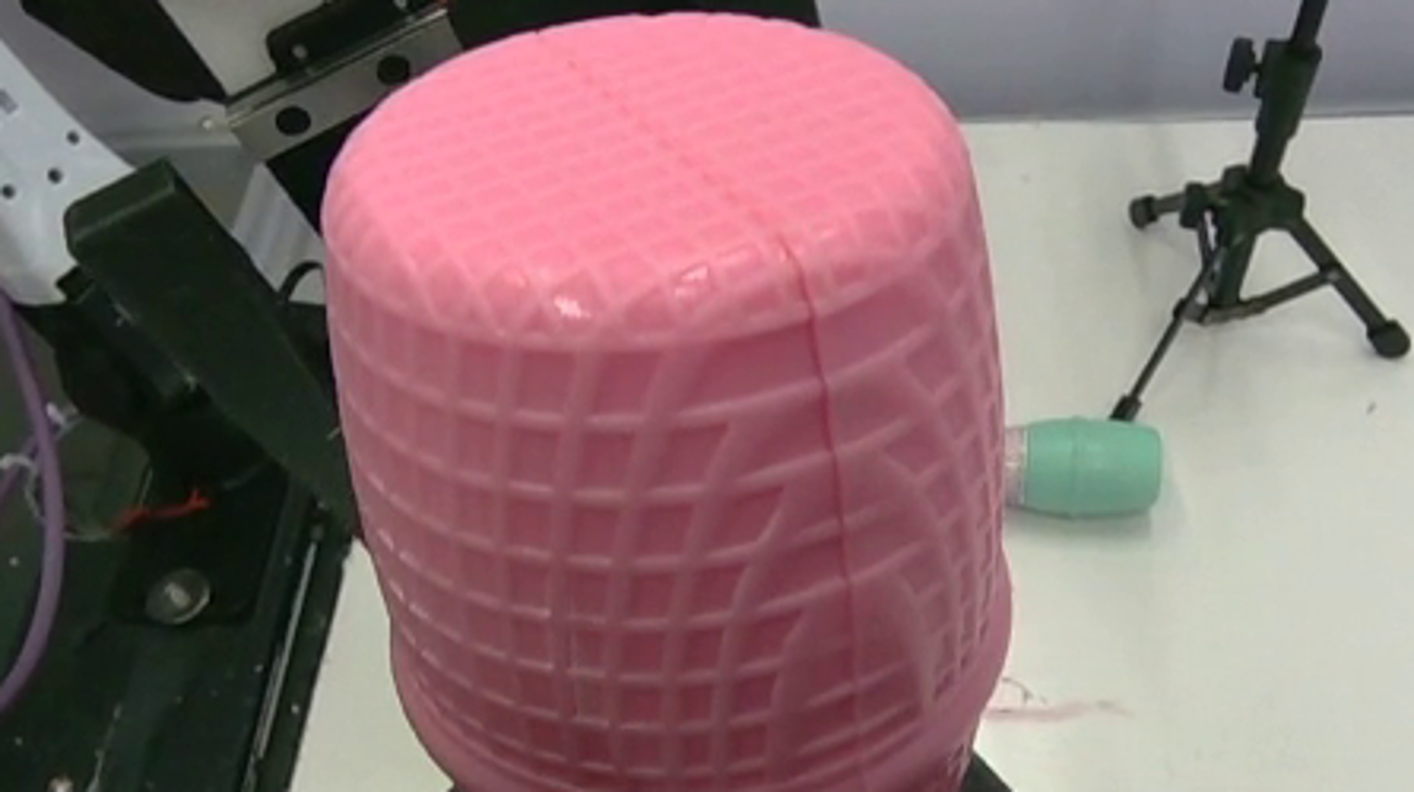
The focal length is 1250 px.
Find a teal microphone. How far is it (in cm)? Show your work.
Pixel: (1082, 470)
Opposite edges: (1084, 419), (1084, 517)
Size in pixels = 517 − 419 = 98 px
Physical size ≈ 4.5 cm
Distance from the camera = focal length × physical size ÷ size in pixels = 1250 × 4.5 ÷ 98 = 57.4 cm
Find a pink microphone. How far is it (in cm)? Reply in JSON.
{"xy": [667, 353], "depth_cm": 5.8}
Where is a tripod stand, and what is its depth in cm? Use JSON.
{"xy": [1231, 210], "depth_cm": 57.3}
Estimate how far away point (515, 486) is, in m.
0.06
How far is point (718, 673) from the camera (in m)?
0.07
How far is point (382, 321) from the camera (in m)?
0.06
